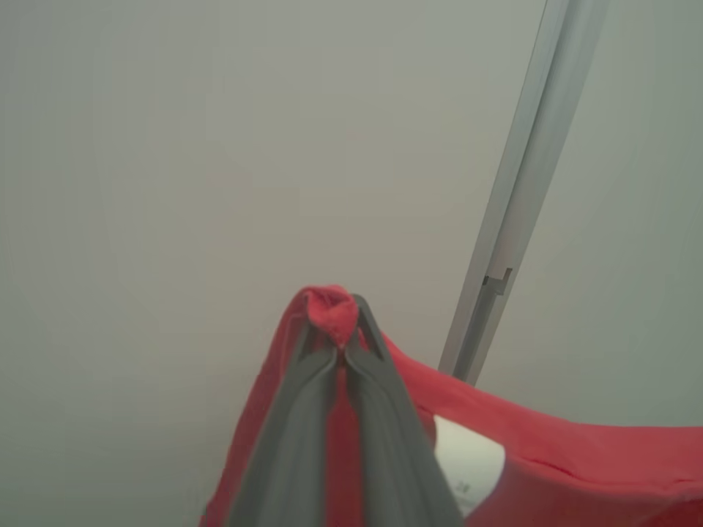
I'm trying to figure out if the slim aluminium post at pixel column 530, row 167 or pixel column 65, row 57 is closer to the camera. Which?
Pixel column 65, row 57

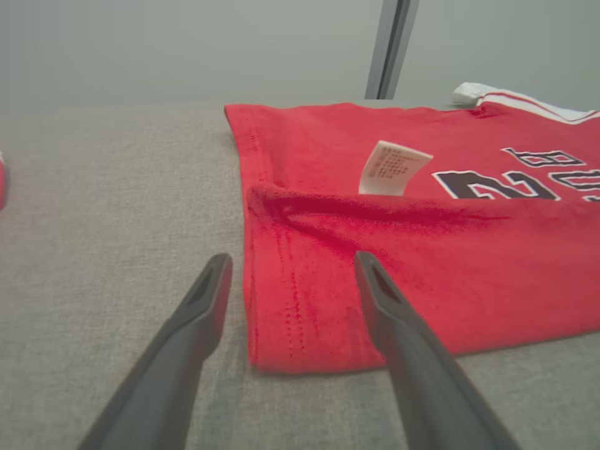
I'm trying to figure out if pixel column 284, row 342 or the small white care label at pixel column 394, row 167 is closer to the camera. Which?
Pixel column 284, row 342

